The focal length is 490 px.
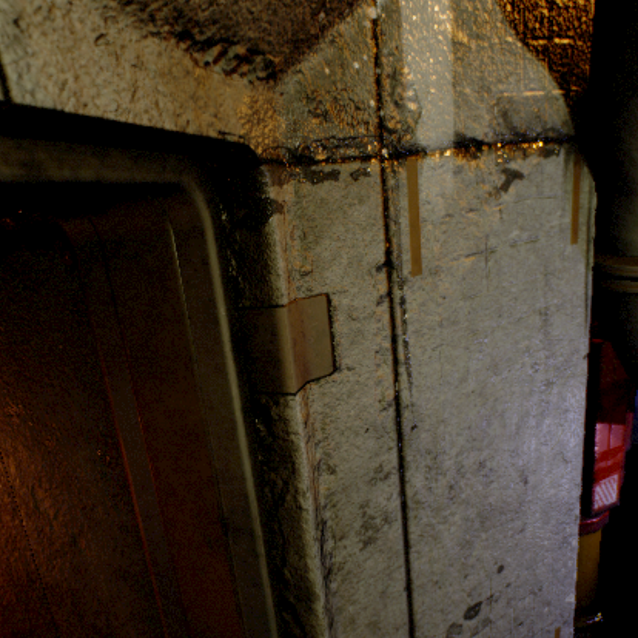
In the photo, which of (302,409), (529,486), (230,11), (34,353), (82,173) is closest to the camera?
(82,173)

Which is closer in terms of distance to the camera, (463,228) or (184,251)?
(184,251)

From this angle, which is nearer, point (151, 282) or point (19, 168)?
point (19, 168)

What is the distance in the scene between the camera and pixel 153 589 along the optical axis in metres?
1.33

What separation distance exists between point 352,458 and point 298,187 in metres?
0.65

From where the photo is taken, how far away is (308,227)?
3.53 ft

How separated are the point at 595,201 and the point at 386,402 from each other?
0.97 m

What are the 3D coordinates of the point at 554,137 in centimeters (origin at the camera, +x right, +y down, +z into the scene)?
(64, -49, 151)

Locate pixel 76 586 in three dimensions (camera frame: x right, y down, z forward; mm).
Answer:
(-787, 867, 1448)

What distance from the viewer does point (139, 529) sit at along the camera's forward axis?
1.29 metres

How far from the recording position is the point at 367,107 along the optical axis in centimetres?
113

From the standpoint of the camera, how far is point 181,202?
37.0 inches

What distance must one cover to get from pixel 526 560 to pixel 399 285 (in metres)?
1.17

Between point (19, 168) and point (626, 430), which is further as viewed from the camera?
point (626, 430)

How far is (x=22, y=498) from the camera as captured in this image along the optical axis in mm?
1428

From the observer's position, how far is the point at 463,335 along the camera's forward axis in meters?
1.39

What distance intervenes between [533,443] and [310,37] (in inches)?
53.3

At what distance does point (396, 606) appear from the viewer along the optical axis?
54.4 inches

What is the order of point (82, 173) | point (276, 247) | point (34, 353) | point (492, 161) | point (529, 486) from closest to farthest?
1. point (82, 173)
2. point (276, 247)
3. point (34, 353)
4. point (492, 161)
5. point (529, 486)

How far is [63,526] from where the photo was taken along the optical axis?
1.40 m

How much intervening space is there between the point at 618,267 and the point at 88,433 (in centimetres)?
165

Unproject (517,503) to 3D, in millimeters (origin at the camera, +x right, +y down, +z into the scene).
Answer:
(646, 615, 1649)

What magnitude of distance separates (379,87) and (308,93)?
19 centimetres
